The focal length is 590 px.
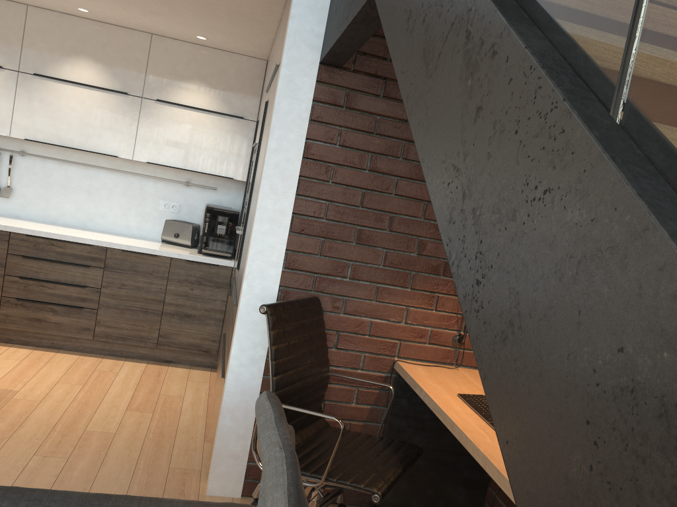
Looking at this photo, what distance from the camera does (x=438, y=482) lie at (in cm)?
286

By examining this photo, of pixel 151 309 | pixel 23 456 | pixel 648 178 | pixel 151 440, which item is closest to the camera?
pixel 648 178

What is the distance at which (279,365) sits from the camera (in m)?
2.23

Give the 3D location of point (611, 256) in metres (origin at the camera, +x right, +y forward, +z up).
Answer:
(0.21, 0.45, 0.00)

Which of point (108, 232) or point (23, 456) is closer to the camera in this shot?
point (23, 456)

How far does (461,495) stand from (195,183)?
125 inches

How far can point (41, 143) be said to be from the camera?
4.40 metres

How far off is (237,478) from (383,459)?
2.63ft

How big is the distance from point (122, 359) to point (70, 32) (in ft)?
7.91

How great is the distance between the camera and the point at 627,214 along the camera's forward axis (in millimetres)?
440

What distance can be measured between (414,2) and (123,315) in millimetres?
3695

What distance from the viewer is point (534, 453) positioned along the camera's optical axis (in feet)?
1.65

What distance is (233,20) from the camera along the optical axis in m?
3.59

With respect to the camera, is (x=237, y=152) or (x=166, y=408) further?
(x=237, y=152)

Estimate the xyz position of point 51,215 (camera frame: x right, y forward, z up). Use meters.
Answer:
(-2.28, 4.66, 0.30)

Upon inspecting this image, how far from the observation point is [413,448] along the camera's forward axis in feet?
8.00

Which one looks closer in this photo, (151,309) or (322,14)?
(322,14)

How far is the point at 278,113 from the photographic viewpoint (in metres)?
2.54

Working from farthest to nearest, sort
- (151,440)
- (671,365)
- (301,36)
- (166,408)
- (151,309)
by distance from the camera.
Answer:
(151,309) → (166,408) → (151,440) → (301,36) → (671,365)

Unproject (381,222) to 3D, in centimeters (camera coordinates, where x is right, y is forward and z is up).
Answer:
(20, 268, 14)

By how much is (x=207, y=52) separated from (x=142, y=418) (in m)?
2.69

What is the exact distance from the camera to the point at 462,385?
2532 mm

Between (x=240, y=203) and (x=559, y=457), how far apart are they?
459cm
